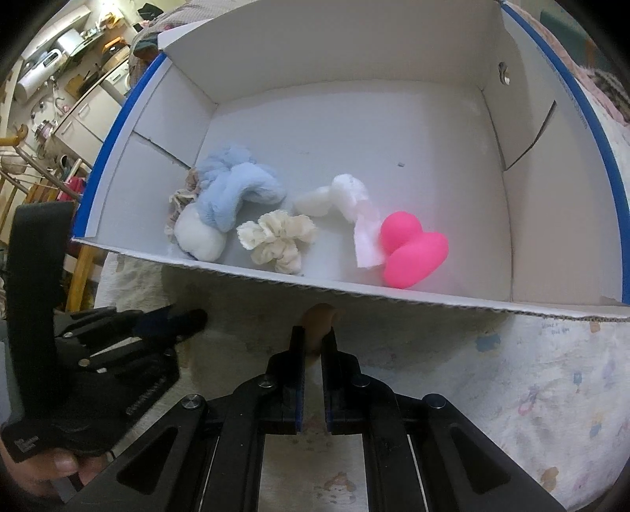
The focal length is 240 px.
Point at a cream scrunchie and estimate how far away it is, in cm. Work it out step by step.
Location: (275, 236)
Edge pixels: (236, 230), (298, 245)
Size in pixels = sqrt((298 - 236)^2 + (245 - 230)^2) = 64 px
Real size ≈ 4.3 cm
Depth = focal length * real size / size in pixels = 240 * 4.3 / 64 = 16.1 cm
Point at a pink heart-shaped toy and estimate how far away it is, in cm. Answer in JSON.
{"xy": [413, 247], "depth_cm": 12.3}
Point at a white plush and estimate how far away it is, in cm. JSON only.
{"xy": [199, 236], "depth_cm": 15.6}
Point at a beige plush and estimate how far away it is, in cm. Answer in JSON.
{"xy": [179, 199], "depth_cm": 18.8}
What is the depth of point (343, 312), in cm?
16.5
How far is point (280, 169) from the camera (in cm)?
20.0
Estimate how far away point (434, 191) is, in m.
0.159
